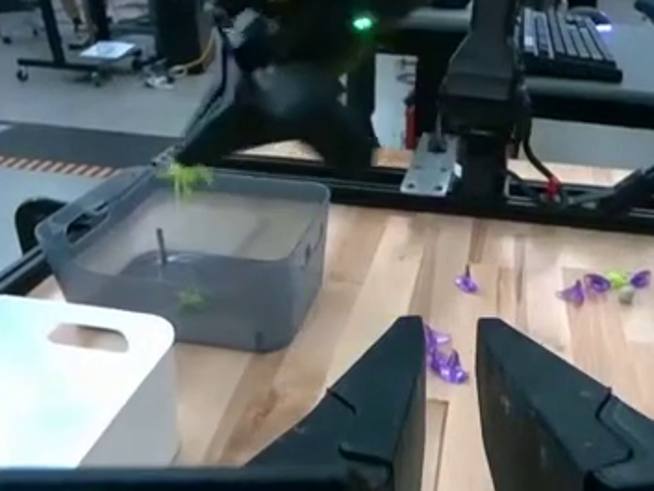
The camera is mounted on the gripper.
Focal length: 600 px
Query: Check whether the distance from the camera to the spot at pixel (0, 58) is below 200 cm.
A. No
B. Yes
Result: A
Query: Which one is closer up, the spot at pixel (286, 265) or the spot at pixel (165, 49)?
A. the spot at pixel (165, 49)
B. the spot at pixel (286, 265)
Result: B
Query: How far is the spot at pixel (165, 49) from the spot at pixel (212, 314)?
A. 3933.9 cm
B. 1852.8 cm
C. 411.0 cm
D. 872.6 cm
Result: C
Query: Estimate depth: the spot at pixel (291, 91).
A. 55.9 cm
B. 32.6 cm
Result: B
